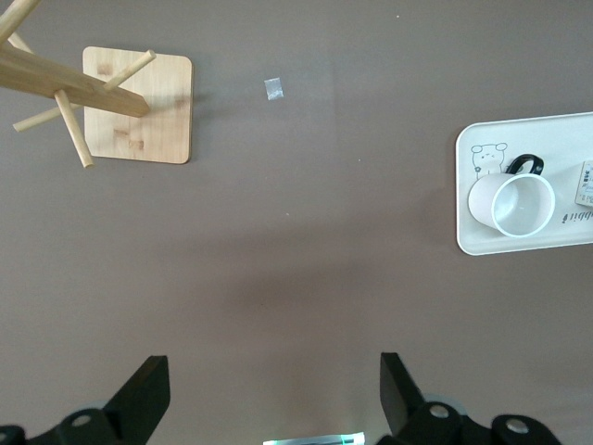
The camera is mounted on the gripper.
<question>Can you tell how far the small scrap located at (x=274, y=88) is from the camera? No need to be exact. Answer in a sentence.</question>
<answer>The distance between the camera and the small scrap located at (x=274, y=88) comes out to 22 in.</answer>
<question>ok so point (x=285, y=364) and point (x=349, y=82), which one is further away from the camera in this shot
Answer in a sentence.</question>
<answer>In this photo, of point (x=285, y=364) and point (x=349, y=82), the more distant one is point (x=285, y=364).</answer>
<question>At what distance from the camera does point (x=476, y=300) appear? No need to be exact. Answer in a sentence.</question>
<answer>The depth at point (x=476, y=300) is 25 in.</answer>
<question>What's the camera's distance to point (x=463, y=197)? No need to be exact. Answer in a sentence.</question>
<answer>Point (x=463, y=197) has a depth from the camera of 23 in.</answer>
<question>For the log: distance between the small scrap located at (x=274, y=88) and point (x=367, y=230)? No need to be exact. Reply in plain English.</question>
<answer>Straight-line distance, the small scrap located at (x=274, y=88) to point (x=367, y=230): 11 in.</answer>
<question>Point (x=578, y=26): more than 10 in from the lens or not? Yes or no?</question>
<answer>yes</answer>
